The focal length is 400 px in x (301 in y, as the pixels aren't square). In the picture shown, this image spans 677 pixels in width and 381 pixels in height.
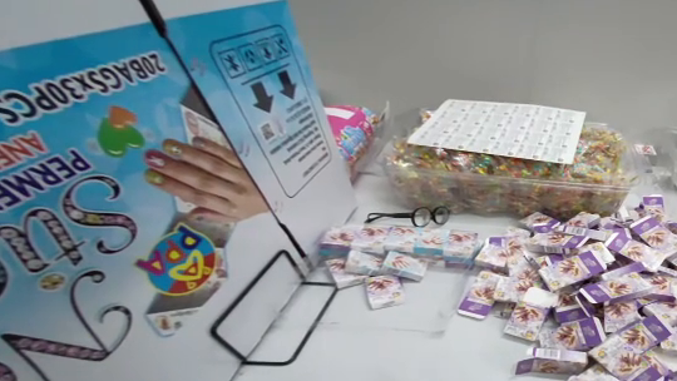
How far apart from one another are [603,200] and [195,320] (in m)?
0.556

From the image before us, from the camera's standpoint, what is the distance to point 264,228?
535mm

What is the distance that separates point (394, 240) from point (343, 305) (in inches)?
5.18

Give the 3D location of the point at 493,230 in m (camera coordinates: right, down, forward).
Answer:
(0.225, 0.076, 0.629)

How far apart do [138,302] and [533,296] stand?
1.173 feet

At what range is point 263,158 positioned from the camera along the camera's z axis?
53.3 cm

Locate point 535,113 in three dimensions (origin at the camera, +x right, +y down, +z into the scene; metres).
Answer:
(0.326, -0.201, 0.698)

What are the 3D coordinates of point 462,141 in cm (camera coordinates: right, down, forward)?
(18.2, -11.3, 66.4)

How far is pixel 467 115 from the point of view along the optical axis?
0.741m

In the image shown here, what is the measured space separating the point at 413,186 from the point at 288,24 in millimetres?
291

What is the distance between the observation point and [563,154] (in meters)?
0.583

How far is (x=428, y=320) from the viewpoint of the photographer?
490 mm

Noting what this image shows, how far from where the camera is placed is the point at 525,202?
0.640 meters

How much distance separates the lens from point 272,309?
0.545 metres

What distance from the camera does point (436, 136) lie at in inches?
27.06

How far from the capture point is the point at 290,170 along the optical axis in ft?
1.908

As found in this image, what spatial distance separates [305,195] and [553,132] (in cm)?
40.6
